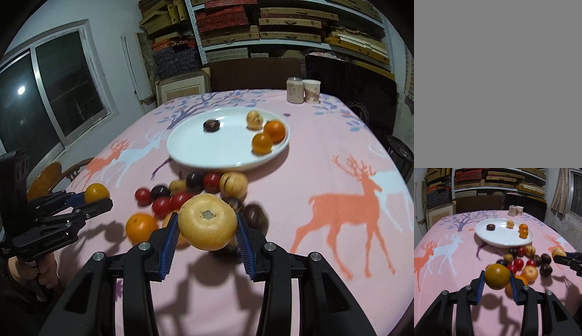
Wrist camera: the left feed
the squat pale-yellow fruit at pixel x=207, y=223 how wide
a. 1.7 inches
b. 3.8 inches
c. 2.6 inches
Answer: a
Looking at this photo, what's the depth of the squat pale-yellow fruit at pixel x=207, y=223?
a. 5.8 inches
b. 4.1 inches
c. 2.1 inches
d. 2.9 inches
Answer: b
